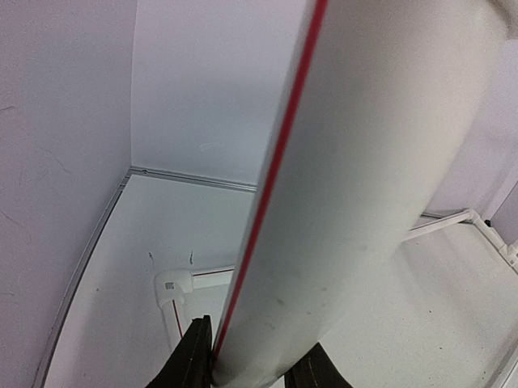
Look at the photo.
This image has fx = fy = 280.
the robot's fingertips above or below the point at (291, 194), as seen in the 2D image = below
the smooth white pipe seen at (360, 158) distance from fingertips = 8.0 cm
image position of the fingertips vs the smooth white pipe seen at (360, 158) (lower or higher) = lower
